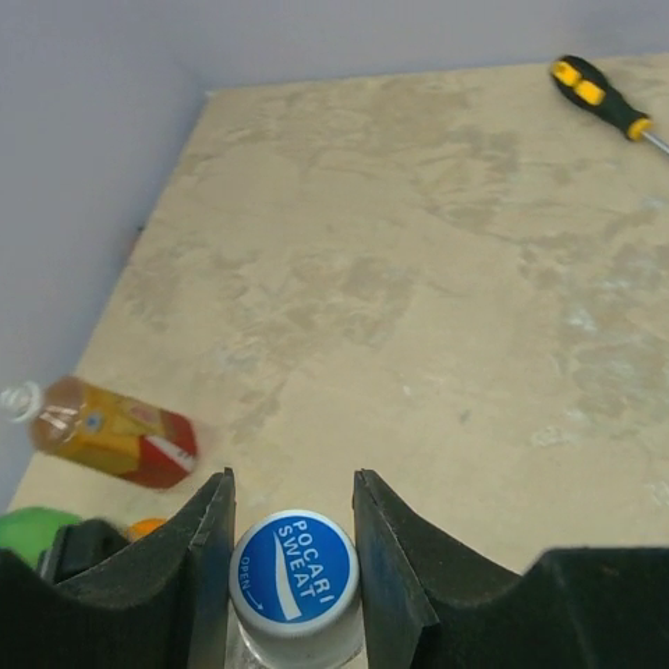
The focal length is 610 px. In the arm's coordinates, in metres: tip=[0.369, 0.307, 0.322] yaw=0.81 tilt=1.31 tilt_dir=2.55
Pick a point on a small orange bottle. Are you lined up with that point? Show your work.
Small orange bottle: pixel (95, 428)
Going straight down, the gripper lands at: (558, 609)
Error right in the image ≈ -0.296 m
Error up in the image ≈ 0.140 m
Image right, in the arm's axes = (cos(yaw), sin(yaw)) = (cos(0.81), sin(0.81)) = (0.689, 0.724)
Image up, in the arm's axes = (-sin(yaw), cos(yaw)) = (-0.724, 0.689)
Move = error right · image right + error up · image up = -0.296 · (0.689, 0.724) + 0.140 · (-0.724, 0.689) = (-0.305, -0.118) m
New position = tip + move = (0.369, 0.307) + (-0.305, -0.118) = (0.064, 0.189) m
Distance to move = √((-0.305)² + (-0.118)²) = 0.327 m
Lined up (within 0.02 m)? 0.327 ≥ 0.02, so no
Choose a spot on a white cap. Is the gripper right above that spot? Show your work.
White cap: pixel (21, 397)
Going straight down, the gripper lands at: (558, 609)
Error right in the image ≈ -0.318 m
Error up in the image ≈ 0.150 m
Image right, in the arm's axes = (cos(yaw), sin(yaw)) = (cos(0.81), sin(0.81)) = (0.689, 0.724)
Image up, in the arm's axes = (-sin(yaw), cos(yaw)) = (-0.724, 0.689)
Move = error right · image right + error up · image up = -0.318 · (0.689, 0.724) + 0.150 · (-0.724, 0.689) = (-0.328, -0.127) m
New position = tip + move = (0.369, 0.307) + (-0.328, -0.127) = (0.041, 0.180) m
Distance to move = √((-0.328)² + (-0.127)²) = 0.352 m
Lined up (within 0.02 m)? 0.352 ≥ 0.02, so no
